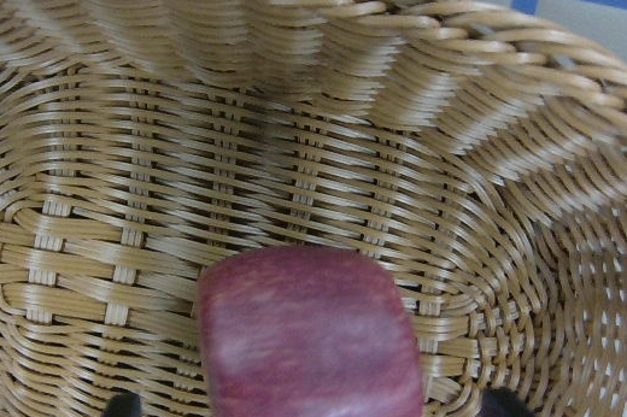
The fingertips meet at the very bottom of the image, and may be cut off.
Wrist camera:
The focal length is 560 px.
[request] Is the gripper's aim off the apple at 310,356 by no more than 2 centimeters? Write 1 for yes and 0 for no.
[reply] 1
